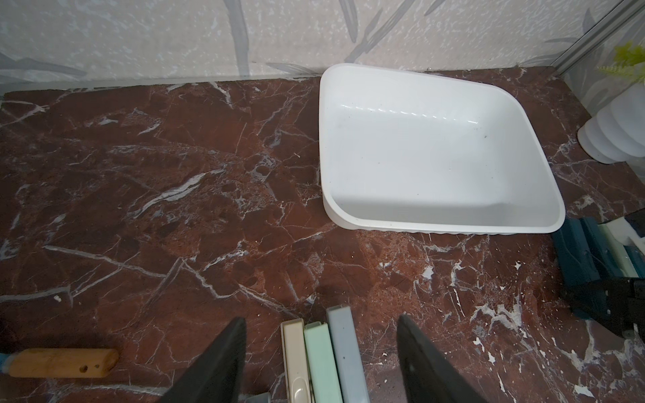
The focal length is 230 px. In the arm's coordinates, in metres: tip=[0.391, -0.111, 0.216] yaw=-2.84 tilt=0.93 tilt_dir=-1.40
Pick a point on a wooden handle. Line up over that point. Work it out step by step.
Wooden handle: at (61, 365)
Spot straight below the gripper: (295, 320)
Offset right in the picture ≈ -0.216 m
Offset up in the picture ≈ -0.035 m
Picture right, in the arm's axes = (cos(yaw), sin(yaw)) = (cos(-2.84), sin(-2.84)) = (-0.955, -0.297)
Picture up, in the arm's axes = (-sin(yaw), cos(yaw)) = (0.297, -0.955)
Move = offset right × picture right + offset up × picture up = -0.216 × (-0.955, -0.297) + (-0.035) × (0.297, -0.955) = (0.196, 0.098) m
Goal = tip + move = (0.391, -0.111) + (0.196, 0.098) = (0.587, -0.013) m
Length of the move = √(0.196² + 0.098²) = 0.219 m
Lined up to begin with (within 0.02 m)? 0.219 ≥ 0.02, so no
